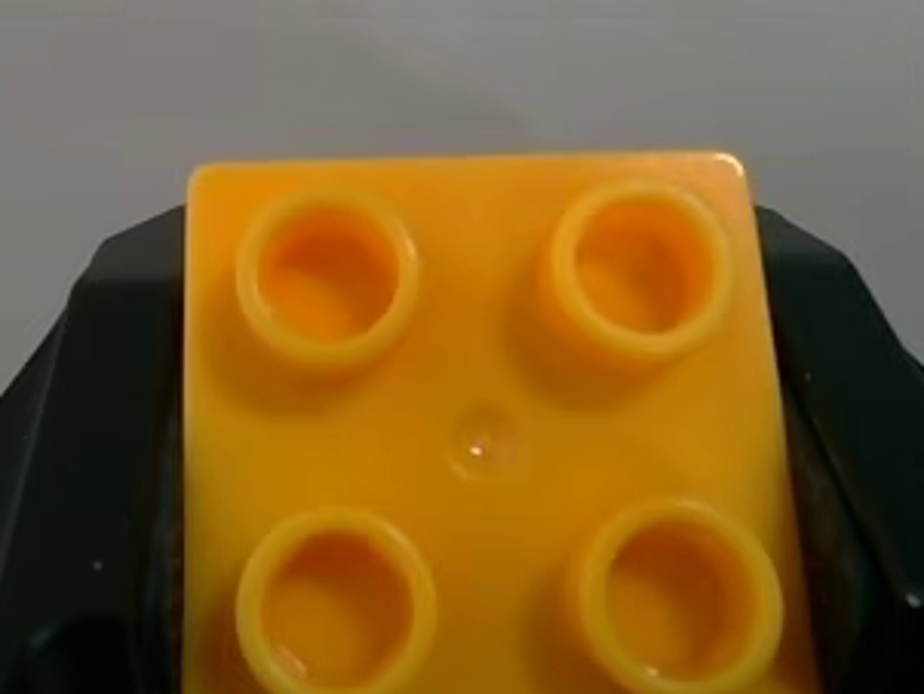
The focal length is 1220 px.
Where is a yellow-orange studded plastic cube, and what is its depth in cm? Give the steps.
Pixel: (492, 520)
Edges: (184, 472), (783, 457)
Apparent span = √((783 − 184)² + (472 − 457)²) = 599 px
Real span ≈ 3.3 cm
Depth = focal length × real span / apparent span = 1220 × 3.3 / 599 = 6.7 cm
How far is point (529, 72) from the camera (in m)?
0.125
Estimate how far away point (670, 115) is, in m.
0.124
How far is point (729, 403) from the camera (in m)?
0.068
